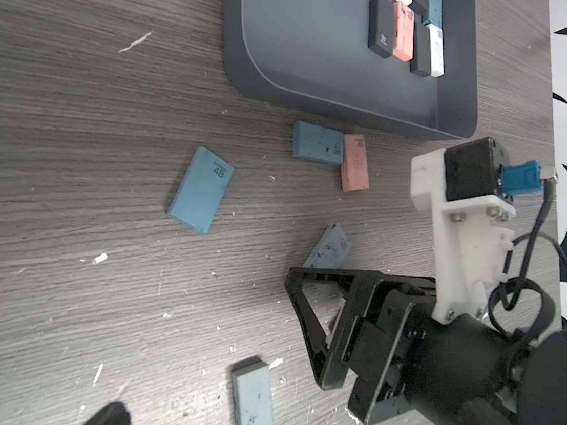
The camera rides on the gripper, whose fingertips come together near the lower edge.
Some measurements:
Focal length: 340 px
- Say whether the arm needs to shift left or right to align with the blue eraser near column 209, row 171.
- Left, I think.
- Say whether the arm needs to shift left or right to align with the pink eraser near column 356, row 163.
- Right, I think.
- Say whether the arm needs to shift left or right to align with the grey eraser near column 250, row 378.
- Left, I think.
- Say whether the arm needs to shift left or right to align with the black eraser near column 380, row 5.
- Right, I think.
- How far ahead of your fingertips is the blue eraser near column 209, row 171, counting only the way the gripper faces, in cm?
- That'd be 14.3 cm.
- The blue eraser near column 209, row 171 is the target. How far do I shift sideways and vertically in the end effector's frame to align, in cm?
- You'd move 4.9 cm left and 2.2 cm up.
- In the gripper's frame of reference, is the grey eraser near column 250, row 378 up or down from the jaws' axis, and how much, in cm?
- Shift 9.7 cm down.
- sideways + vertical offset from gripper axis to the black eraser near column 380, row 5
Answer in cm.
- It's 8.2 cm right and 11.7 cm up.
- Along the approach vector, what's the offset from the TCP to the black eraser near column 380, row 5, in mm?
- Around 294 mm to go.
